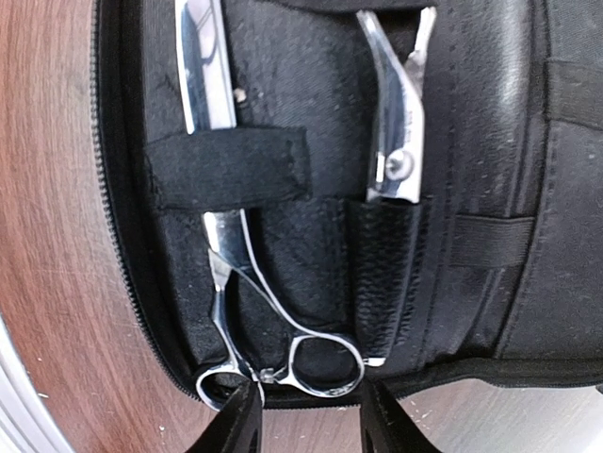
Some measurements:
Prompt: Estimate the left/right move needed to align the gripper with the scissors @ (203, 73). Use cm. Answer in a sentence.
Response: To line the gripper up with the scissors @ (203, 73), it needs to move 2.4 centimeters left.

Prompt: Quick one: depth of the scissors @ (203, 73)? Use cm. Tell me briefly.
Response: The scissors @ (203, 73) are at a depth of 6.2 centimeters.

Prompt: vertical gripper-frame offset to the scissors @ (203, 73)? Use cm. Answer in a sentence.
Response: The vertical component of the scissors @ (203, 73)'s offset from the gripper axis, in the wrist image, is 9.2 centimeters up.

